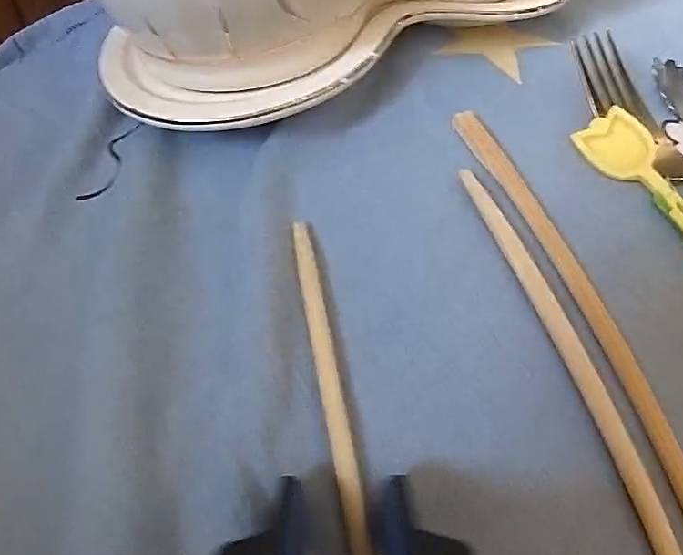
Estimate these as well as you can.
In this image, which is closer: pixel <250, 138> or pixel <59, 379>?
=> pixel <59, 379>
In this image, which is closer: pixel <624, 113> or pixel <457, 361>?
=> pixel <457, 361>
In this image, which is closer: pixel <466, 307> or pixel <575, 474>?
=> pixel <575, 474>
I'd like to know the distance between pixel <466, 307> and pixel <457, 361>.
=> 1.5 cm
camera to pixel <456, 90> distance pls
=> 18.3 cm
Pixel <575, 474> from pixel <59, 379>, distance?
=> 13.4 cm
